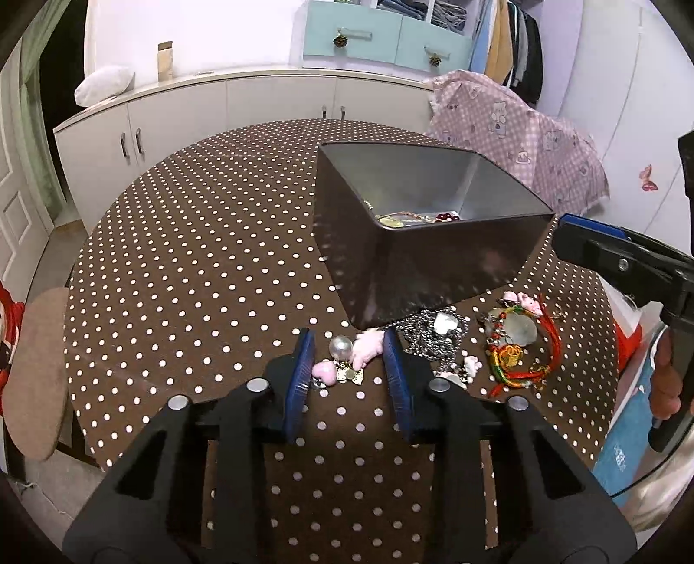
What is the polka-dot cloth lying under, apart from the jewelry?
The open dark box
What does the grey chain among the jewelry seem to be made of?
It seems to be made of silvery metal.
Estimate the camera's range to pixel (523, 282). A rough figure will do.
About 19cm
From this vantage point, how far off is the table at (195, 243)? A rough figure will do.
About 17cm
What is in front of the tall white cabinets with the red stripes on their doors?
The low cabinets along the back wall have plain white doors with no red stripes.
